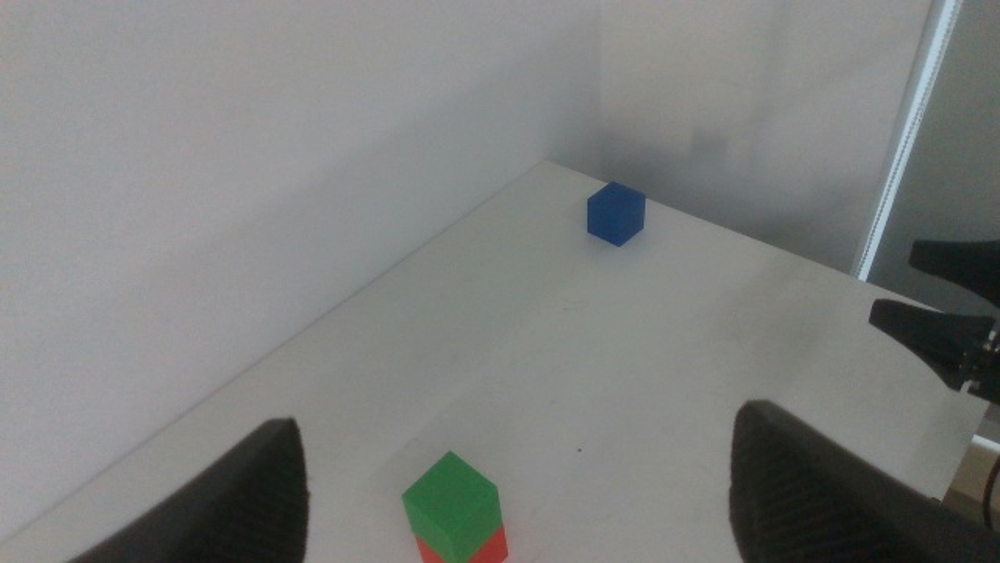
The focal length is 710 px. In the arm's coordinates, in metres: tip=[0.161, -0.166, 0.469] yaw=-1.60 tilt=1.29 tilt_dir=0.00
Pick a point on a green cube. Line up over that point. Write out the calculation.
Green cube: at (453, 504)
Spot straight below the gripper: below the image
Error right in the image ≈ -0.078 m
Error up in the image ≈ 0.223 m
Image right, in the arm's axes = (cos(yaw), sin(yaw)) = (cos(-1.60), sin(-1.60)) = (-0.029, -1.000)
Image up, in the arm's axes = (-sin(yaw), cos(yaw)) = (1.000, -0.029)
Move = error right × image right + error up × image up = -0.078 × (-0.029, -1.000) + 0.223 × (1.000, -0.029) = (0.225, 0.072) m
Goal = tip + move = (0.161, -0.166) + (0.225, 0.072) = (0.386, -0.094) m
Distance to move = √(0.225² + 0.072²) = 0.236 m
Lined up before the move (within 0.02 m)? 0.236 ≥ 0.02, so no
